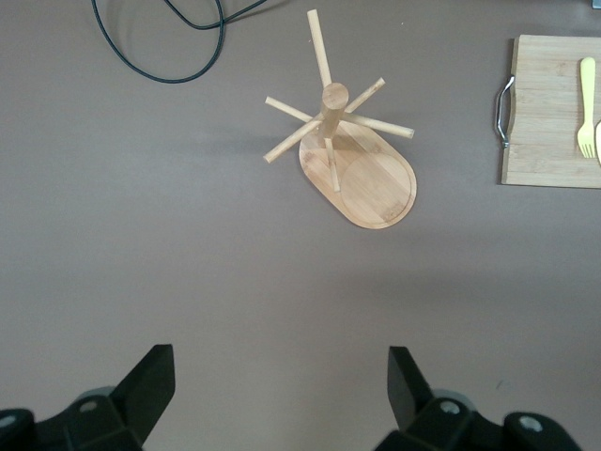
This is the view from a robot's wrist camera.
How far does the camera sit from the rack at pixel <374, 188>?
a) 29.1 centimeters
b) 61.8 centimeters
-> b) 61.8 centimeters
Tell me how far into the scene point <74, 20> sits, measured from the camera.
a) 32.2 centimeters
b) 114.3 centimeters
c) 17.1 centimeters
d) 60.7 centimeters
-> d) 60.7 centimeters
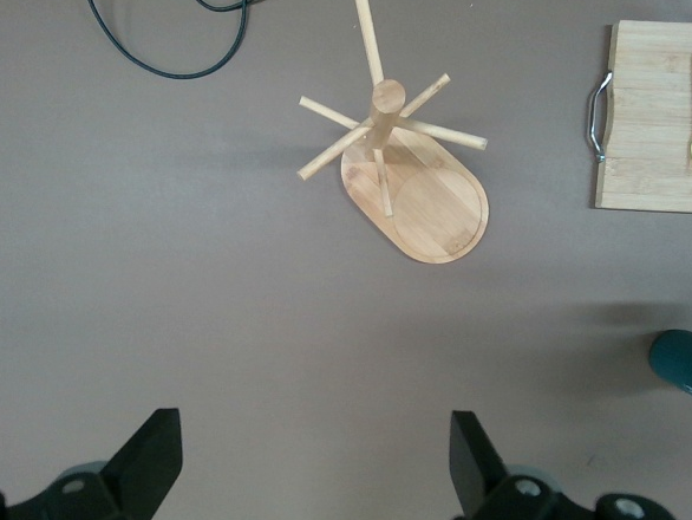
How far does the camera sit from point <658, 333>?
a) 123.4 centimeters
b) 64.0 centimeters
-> b) 64.0 centimeters
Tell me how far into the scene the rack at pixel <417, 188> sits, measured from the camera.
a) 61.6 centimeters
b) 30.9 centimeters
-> a) 61.6 centimeters
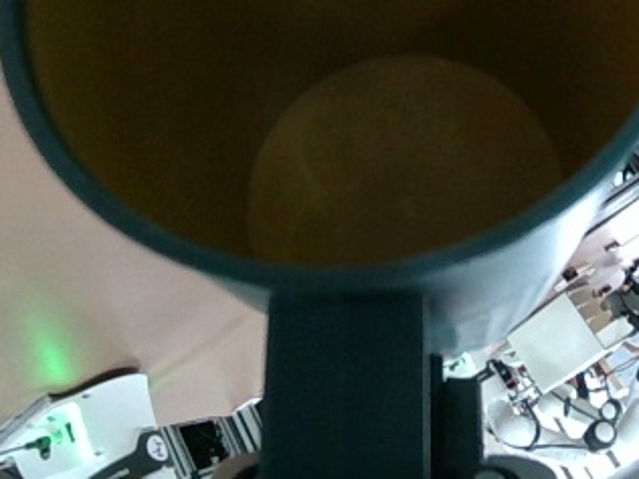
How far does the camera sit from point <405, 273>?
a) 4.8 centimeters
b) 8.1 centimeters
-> b) 8.1 centimeters
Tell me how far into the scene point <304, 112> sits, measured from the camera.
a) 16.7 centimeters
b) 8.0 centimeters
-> a) 16.7 centimeters
